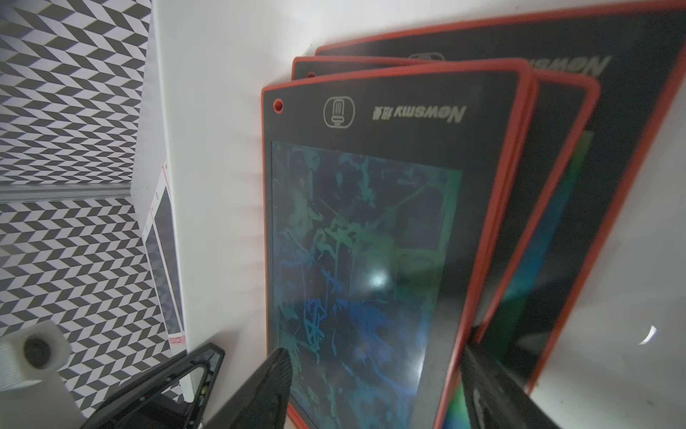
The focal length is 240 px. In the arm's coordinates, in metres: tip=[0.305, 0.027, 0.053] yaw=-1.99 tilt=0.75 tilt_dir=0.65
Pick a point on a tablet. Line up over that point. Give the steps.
Tablet: pixel (394, 148)
Going straight down, the gripper lands at: (369, 341)
Offset right in the picture ≈ 0.010 m
Offset up in the picture ≈ 0.075 m
Picture right, in the arm's axes = (cos(yaw), sin(yaw)) = (cos(-1.99), sin(-1.99)) = (-0.407, -0.913)
Picture up, in the arm's axes = (-sin(yaw), cos(yaw)) = (0.913, -0.407)
Move = offset right × picture right + offset up × picture up = 0.010 × (-0.407, -0.913) + 0.075 × (0.913, -0.407) = (0.064, -0.040) m
Target = tip + move = (0.305, 0.027) + (0.064, -0.040) = (0.369, -0.013) m
Distance to move = √(0.064² + (-0.040)²) = 0.075 m
Already lined up (within 0.02 m)? 0.075 ≥ 0.02, so no
